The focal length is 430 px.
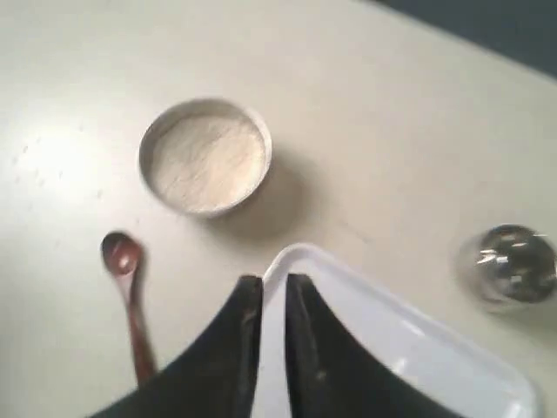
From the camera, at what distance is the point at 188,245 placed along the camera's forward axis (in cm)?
46.5

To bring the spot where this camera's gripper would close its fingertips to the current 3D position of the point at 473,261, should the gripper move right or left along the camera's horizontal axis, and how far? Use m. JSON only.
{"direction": "right", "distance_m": 0.173}

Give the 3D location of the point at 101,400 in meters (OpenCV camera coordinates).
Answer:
(-0.169, 0.201, 0.416)

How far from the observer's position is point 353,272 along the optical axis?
0.429 m

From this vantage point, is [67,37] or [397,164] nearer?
[397,164]

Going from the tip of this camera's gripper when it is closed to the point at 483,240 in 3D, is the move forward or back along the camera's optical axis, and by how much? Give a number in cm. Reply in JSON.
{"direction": "forward", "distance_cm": 25.2}

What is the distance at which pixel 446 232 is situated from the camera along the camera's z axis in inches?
17.46

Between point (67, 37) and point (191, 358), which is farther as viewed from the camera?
point (67, 37)

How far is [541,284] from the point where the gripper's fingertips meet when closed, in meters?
0.314

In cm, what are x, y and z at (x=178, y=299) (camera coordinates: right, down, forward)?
(-10.2, 11.2, 44.4)

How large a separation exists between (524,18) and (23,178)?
643 mm

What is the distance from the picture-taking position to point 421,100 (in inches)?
19.92

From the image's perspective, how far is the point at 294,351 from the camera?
110mm

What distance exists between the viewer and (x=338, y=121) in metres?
0.506

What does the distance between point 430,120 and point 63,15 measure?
518 mm

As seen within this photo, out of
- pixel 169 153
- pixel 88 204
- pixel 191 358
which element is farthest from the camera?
pixel 88 204

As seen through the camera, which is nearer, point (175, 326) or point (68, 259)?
point (175, 326)

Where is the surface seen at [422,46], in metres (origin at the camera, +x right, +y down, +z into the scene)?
(0.180, -0.179, 0.536)

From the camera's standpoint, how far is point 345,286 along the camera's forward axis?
43.1 cm

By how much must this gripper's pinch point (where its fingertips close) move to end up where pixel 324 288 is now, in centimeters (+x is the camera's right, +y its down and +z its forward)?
(4.8, 6.7, 31.3)

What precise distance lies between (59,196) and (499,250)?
0.463m

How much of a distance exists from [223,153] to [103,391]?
261mm

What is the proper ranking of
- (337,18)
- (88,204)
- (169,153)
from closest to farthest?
(169,153) < (88,204) < (337,18)

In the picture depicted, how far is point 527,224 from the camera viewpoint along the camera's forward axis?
43.9 cm

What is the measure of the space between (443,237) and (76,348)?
389 millimetres

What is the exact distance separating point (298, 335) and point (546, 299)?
32.3 centimetres

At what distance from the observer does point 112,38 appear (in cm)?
58.6
